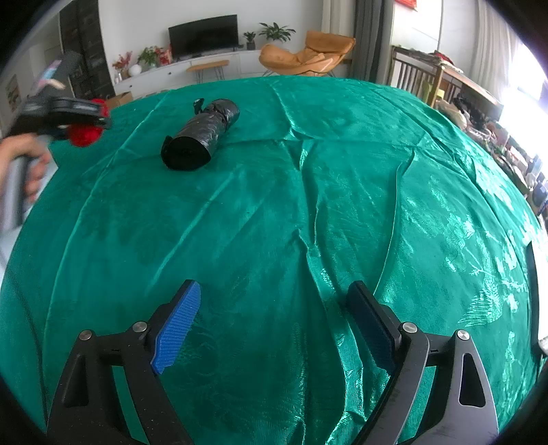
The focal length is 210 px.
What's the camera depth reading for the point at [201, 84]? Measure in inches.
15.1 inches
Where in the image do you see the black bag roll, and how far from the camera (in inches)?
[200, 135], 6.5 inches
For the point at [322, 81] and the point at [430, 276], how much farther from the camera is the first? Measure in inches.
10.6 inches
